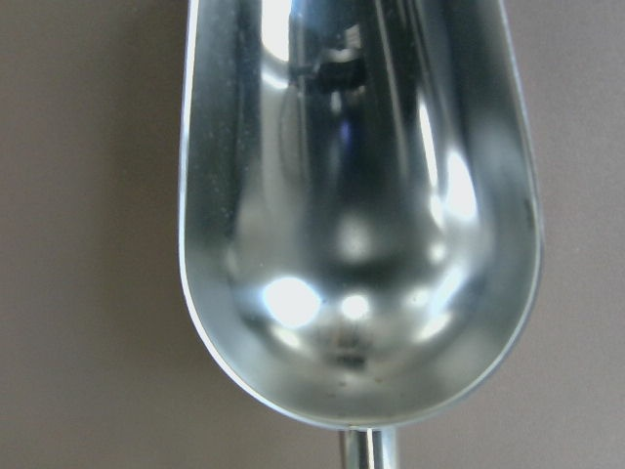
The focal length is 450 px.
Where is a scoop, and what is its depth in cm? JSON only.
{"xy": [361, 222], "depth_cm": 14.7}
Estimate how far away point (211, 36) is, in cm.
13.3
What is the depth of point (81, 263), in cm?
16.2
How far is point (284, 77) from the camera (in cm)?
13.9
